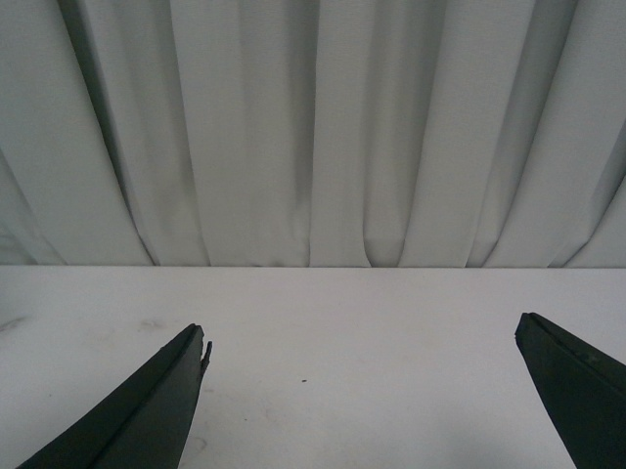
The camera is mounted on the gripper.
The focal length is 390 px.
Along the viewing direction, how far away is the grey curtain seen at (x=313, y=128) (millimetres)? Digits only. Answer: 438
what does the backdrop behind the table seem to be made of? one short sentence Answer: It seems to be made of fabric hanging in folds.
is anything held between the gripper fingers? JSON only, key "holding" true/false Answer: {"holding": false}
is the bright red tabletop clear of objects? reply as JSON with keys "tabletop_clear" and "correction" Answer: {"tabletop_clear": true, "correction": "The tabletop is white, not bright red; it has only smudges and a tiny dark speck on it."}
